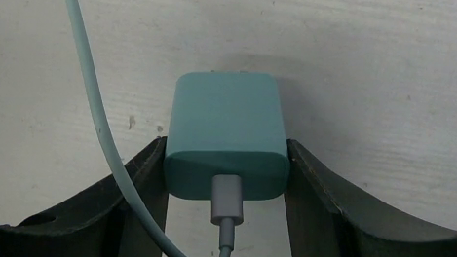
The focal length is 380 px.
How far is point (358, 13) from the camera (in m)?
0.158
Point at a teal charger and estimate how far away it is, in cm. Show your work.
Position in the image: (226, 127)
Endpoints: (169, 136), (285, 136)
Size in pixels = 285 - 169 = 116 px
Actual size ≈ 3.9 cm
Distance from the camera = focal length × actual size / size in pixels = 380 × 3.9 / 116 = 12.8 cm
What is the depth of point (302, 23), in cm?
16.4
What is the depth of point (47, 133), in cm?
20.1
